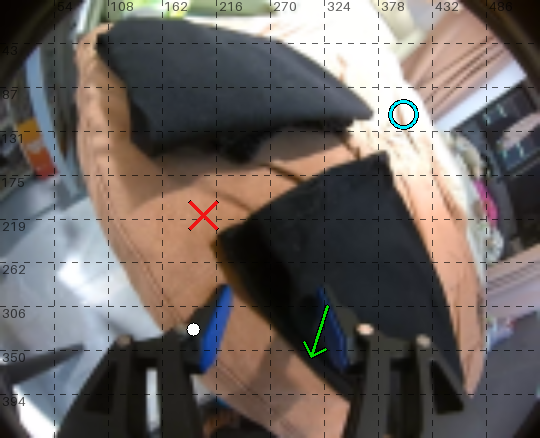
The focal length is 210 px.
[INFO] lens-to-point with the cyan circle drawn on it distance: 49.7 centimetres
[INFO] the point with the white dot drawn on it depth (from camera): 7.2 centimetres
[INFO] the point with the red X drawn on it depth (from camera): 11.5 centimetres
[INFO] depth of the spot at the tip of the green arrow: 11.0 centimetres
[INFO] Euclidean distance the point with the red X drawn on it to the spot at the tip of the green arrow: 10.9 centimetres
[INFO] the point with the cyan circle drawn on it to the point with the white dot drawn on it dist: 76.5 centimetres
